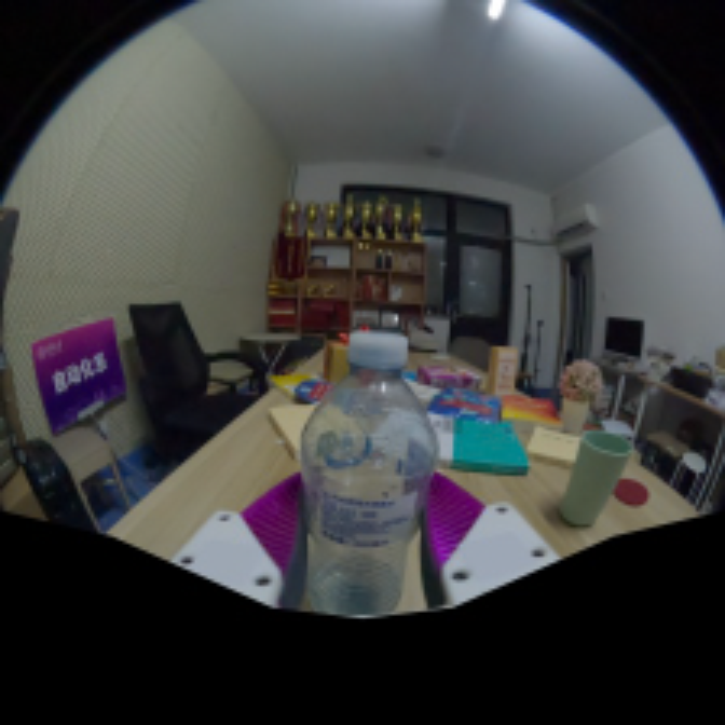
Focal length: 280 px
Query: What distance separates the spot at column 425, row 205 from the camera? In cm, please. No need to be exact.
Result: Approximately 329 cm.
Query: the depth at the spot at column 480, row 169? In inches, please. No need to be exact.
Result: Around 116 in.
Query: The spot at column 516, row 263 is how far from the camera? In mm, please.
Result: Roughly 3324 mm.
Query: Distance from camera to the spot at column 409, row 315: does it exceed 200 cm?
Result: Yes
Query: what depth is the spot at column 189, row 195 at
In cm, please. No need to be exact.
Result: 144 cm or so.
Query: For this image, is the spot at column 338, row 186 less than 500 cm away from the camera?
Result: Yes
